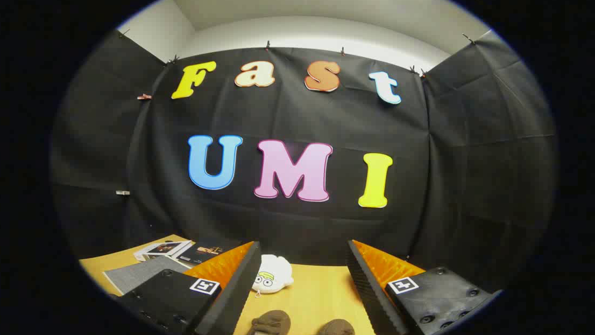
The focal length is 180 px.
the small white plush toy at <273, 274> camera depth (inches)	17.6
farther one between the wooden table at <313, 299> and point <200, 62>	point <200, 62>
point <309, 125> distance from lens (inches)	33.0
